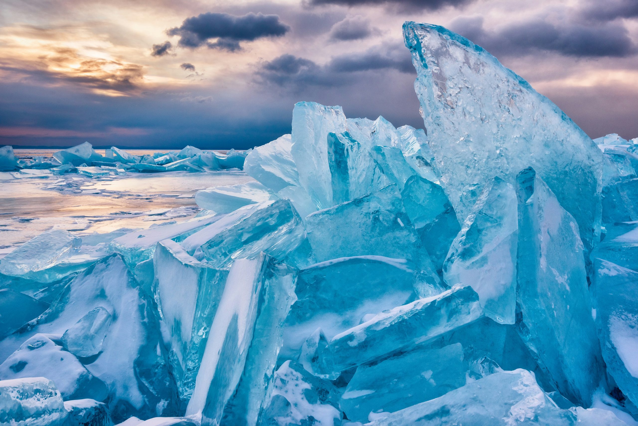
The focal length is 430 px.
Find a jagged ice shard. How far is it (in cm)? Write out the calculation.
Location: (497, 127)
Opposite edges: (403, 34), (598, 215)
Size in the image = √((598 - 403)² + (215 - 34)²) = 266 px
True size ≈ 145.0 cm
Distance = focal length · true size / size in the image = 430 · 145.0 / 266 = 234.4 cm
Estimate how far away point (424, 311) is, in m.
1.682
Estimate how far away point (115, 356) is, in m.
2.021
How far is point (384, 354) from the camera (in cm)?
170.7
